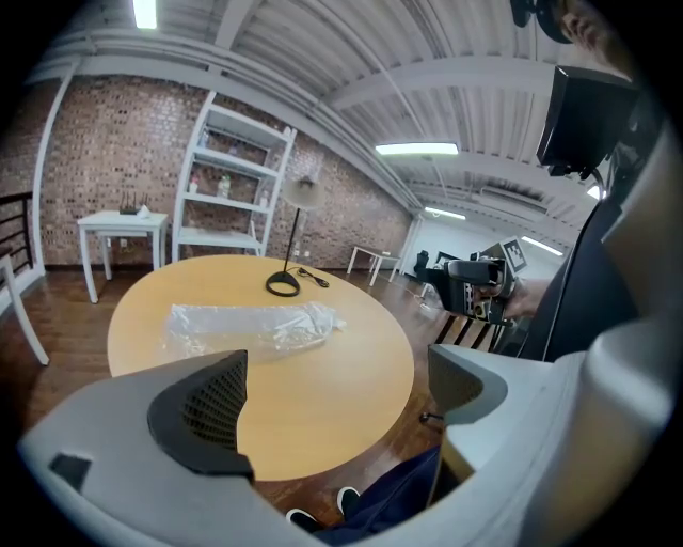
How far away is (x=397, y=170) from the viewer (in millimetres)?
3833

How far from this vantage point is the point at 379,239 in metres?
4.650

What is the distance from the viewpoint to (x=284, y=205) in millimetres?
2408

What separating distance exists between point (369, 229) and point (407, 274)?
2861 mm

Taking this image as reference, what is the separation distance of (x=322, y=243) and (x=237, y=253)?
1626 mm

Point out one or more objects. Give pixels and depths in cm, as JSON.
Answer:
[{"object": "bag", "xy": [251, 326], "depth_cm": 38.9}]

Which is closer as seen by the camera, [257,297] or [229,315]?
[229,315]

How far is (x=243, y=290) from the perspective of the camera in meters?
0.542

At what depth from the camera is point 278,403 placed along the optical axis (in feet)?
0.760

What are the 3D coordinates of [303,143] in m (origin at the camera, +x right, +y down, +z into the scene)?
(-0.543, -2.003, 2.148)

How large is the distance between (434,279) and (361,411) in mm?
296

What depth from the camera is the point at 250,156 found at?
5.718 ft

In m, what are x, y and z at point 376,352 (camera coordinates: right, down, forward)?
(0.114, 0.245, 0.446)

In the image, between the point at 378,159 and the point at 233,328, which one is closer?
the point at 233,328

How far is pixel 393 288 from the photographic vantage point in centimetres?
386.9

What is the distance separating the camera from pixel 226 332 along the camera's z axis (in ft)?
1.098

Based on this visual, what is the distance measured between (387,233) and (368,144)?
2.881m

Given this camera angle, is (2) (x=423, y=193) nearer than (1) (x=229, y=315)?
No
